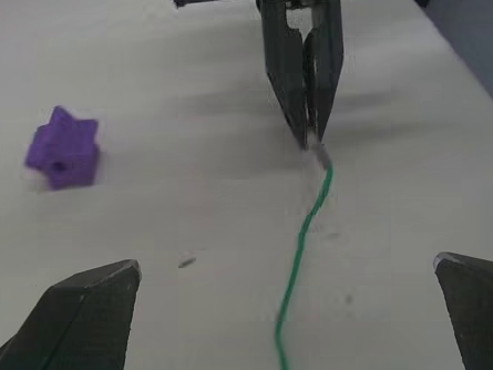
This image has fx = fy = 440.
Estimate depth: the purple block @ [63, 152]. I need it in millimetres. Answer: 218 millimetres from the camera.
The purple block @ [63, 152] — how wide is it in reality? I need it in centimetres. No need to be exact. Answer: About 3 centimetres across.
